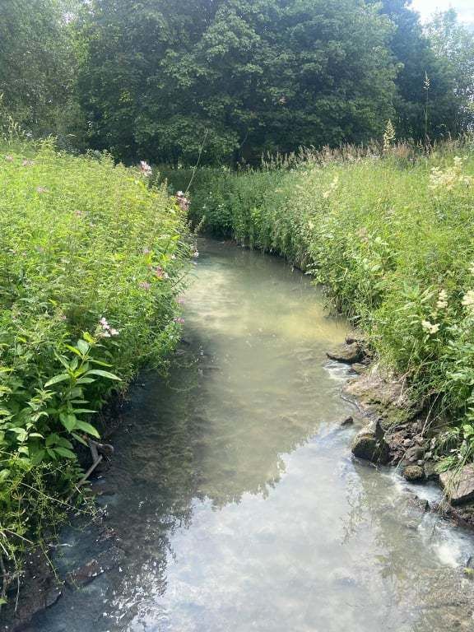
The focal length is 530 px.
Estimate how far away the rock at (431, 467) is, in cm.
427.0
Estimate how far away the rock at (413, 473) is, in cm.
428.5
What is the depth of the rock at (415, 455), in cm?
449.2
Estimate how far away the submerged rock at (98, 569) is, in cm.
327.9
